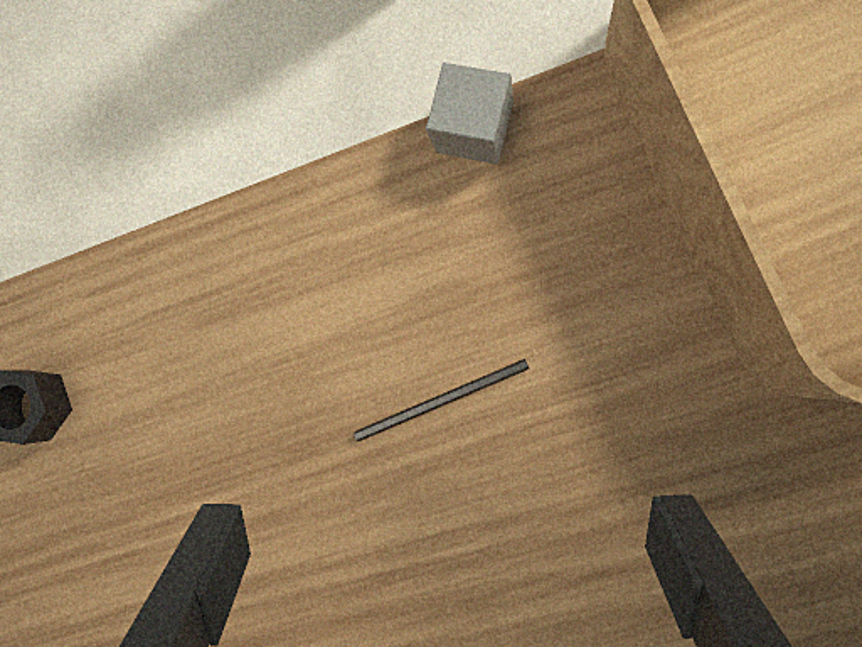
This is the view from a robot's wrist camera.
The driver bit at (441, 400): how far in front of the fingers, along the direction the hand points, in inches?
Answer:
roughly 3.3 inches
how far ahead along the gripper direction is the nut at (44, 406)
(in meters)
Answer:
roughly 0.094 meters
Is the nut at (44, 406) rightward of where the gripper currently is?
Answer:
no
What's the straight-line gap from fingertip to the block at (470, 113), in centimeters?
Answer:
roughly 12.9 centimeters
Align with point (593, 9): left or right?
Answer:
right
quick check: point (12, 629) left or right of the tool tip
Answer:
left
